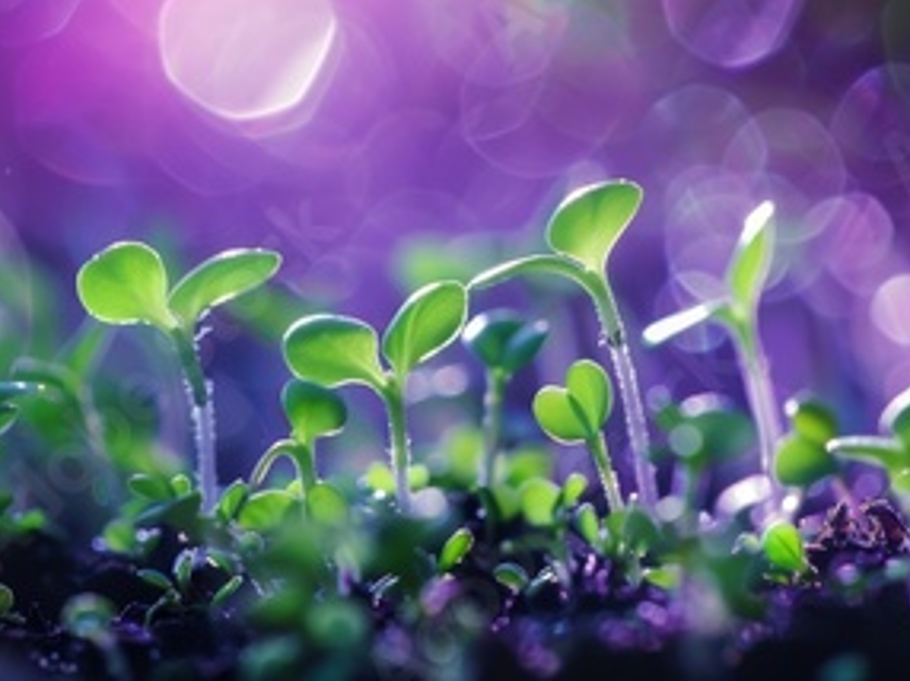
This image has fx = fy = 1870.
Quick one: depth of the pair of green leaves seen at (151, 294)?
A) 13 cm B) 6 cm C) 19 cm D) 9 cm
C
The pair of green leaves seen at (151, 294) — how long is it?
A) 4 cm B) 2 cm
B
